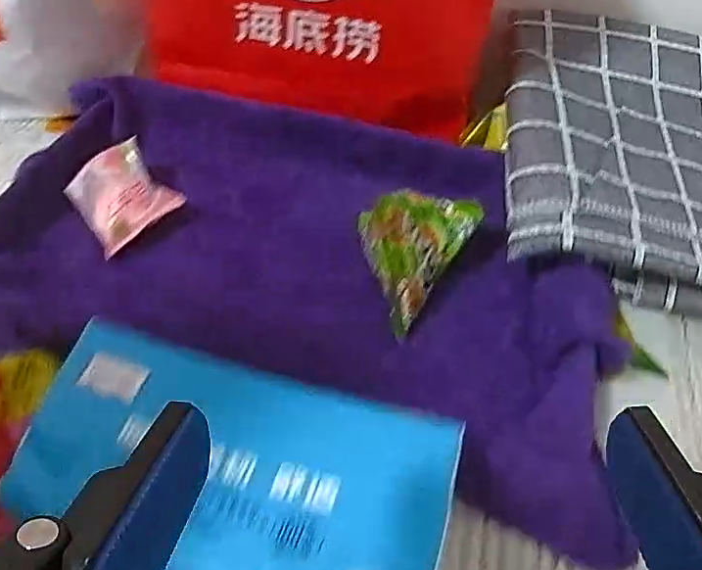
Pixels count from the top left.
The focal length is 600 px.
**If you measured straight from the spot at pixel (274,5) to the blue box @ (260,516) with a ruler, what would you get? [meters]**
0.296 m.

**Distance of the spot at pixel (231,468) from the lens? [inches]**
7.6 in.

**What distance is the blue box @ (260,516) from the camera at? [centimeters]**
18.3 cm.

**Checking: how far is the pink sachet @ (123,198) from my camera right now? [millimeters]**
332 mm.

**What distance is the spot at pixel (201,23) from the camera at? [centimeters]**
36.6 cm.

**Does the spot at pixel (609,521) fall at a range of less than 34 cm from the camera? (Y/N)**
Y.

